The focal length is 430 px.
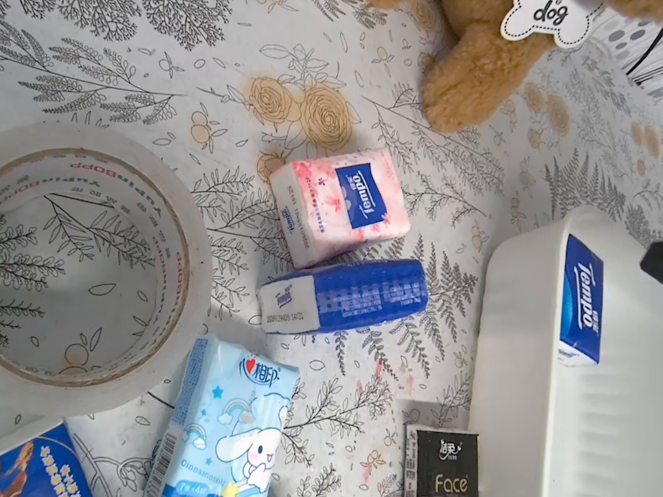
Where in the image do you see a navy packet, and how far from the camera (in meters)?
[345,296], 0.206 meters

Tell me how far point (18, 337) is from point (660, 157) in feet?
2.33

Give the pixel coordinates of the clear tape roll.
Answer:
(59, 268)

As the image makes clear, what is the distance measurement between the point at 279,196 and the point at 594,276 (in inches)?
8.86

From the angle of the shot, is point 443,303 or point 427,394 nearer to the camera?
point 427,394

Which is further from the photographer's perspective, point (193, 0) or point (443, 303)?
point (443, 303)

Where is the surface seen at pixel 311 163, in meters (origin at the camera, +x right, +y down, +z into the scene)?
(-0.012, -0.042, 0.238)

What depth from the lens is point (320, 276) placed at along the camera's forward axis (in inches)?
7.82

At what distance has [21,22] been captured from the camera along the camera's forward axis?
0.610 ft

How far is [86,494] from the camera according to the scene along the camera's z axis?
14.5 cm

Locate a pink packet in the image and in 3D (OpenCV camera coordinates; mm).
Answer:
[340, 207], at (3, -20, 242)

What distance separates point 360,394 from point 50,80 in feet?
0.74

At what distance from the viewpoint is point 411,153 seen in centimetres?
33.1

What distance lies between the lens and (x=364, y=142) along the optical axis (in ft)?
1.00

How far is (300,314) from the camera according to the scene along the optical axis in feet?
0.67

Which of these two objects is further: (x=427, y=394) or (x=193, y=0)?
(x=427, y=394)

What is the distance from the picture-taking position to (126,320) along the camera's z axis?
191mm

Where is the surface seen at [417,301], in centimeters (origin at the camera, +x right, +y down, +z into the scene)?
(4.3, 2.7, 23.6)

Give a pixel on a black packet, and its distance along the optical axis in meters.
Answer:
[443,485], 0.260 meters

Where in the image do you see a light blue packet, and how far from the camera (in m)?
[224,433], 0.180 m

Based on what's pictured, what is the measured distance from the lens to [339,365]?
0.853 ft

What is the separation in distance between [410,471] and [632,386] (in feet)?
0.70
